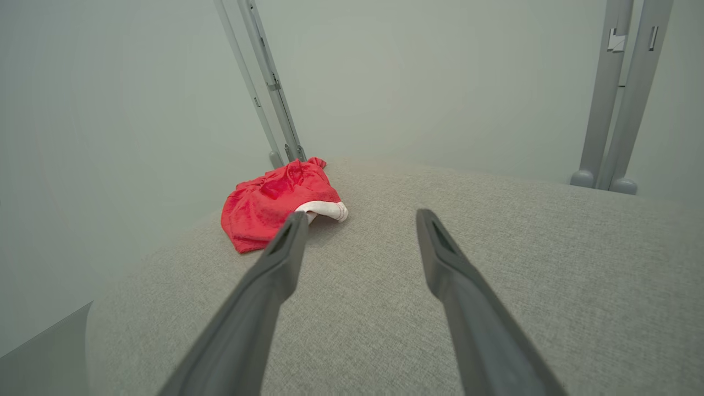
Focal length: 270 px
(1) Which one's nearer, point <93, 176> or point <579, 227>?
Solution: point <579, 227>
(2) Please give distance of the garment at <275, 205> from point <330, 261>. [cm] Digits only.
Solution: 10.1
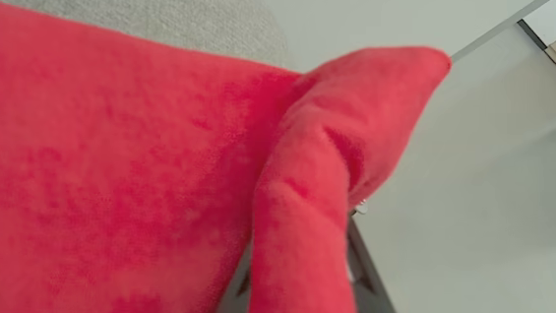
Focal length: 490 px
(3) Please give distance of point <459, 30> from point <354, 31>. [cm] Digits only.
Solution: 16.8
